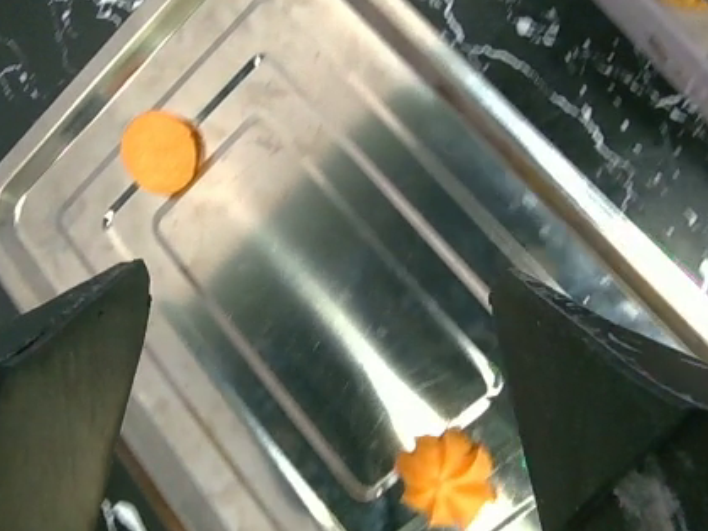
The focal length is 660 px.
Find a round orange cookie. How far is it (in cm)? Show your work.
Pixel: (159, 146)
Edges: (122, 137), (199, 168)
Size in pixels = sqrt((199 - 122)^2 + (168 - 137)^2) = 83 px
Actual size ≈ 4.5 cm
Distance from the camera = focal length * actual size / size in pixels = 660 * 4.5 / 83 = 35.8 cm
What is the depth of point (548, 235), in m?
0.29
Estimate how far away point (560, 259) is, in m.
0.29
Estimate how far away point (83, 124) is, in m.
0.37
